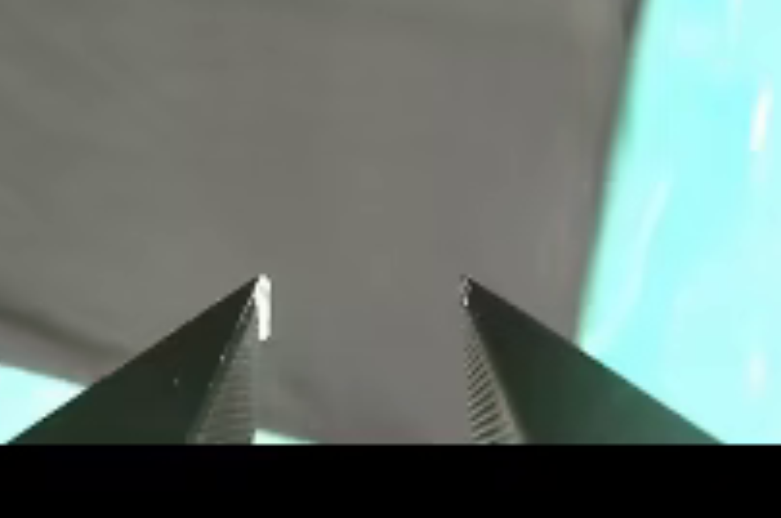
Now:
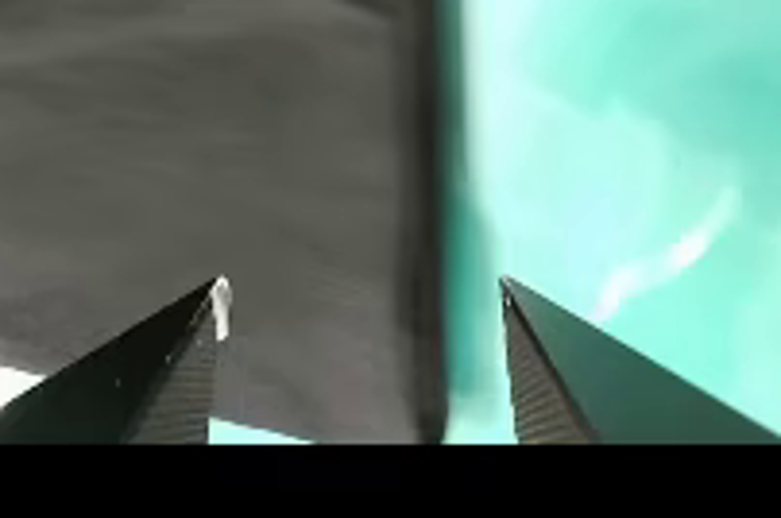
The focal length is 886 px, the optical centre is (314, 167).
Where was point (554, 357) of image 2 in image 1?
on the gripper
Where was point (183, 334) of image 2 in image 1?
on the gripper
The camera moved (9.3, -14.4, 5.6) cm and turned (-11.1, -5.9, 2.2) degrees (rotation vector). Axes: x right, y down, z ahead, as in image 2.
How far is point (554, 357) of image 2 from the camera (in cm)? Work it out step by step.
Same point in image 1: it moves with the camera, so can't triangulate
Depth ≈ 13.0 cm
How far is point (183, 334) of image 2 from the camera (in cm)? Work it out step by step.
Same point in image 1: it moves with the camera, so can't triangulate
Depth ≈ 14.0 cm
